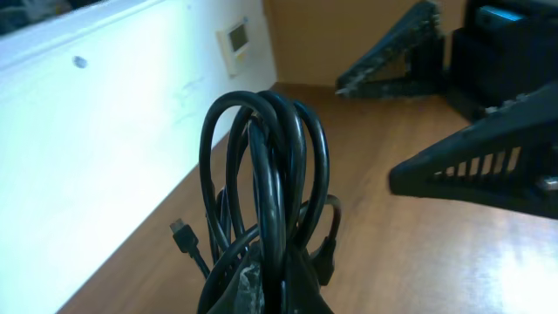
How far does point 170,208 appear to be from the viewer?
639 mm

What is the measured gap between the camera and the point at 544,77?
0.128 metres

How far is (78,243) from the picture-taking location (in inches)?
19.95

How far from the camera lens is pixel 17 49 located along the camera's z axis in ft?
1.296

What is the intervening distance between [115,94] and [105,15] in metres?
0.135

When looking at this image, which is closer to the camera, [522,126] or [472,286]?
[522,126]

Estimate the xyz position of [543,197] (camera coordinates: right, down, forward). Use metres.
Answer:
(0.115, 0.017, 0.122)

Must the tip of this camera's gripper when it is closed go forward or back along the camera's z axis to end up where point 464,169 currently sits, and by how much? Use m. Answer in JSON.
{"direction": "forward", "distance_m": 0.032}

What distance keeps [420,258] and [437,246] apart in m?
0.038

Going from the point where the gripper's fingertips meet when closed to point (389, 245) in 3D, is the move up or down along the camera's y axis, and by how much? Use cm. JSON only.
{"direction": "down", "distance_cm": 11.8}

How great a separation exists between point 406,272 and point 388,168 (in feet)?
0.773

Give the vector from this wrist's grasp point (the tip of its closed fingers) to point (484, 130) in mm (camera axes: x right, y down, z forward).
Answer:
(82, -44, 16)

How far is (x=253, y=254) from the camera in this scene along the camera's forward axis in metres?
0.082

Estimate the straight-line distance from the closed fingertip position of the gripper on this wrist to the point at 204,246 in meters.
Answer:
0.494

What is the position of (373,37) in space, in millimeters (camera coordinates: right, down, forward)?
(261, -335, 784)

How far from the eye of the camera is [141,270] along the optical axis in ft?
1.740

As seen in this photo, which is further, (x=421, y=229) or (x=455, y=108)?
(x=421, y=229)

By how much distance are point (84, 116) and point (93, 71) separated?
0.078 meters

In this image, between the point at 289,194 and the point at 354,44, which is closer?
the point at 289,194

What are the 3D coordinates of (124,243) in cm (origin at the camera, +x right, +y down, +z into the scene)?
(-32.4, 18.0, 58.5)

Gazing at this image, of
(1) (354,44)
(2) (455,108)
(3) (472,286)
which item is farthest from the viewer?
(1) (354,44)

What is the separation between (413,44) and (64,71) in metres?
0.501

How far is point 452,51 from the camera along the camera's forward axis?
0.637 feet

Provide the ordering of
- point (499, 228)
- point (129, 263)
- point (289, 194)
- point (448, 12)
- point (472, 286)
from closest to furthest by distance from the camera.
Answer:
point (289, 194) < point (472, 286) < point (499, 228) < point (129, 263) < point (448, 12)

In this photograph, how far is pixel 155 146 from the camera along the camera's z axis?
61.5 centimetres

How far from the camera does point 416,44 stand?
0.191 meters
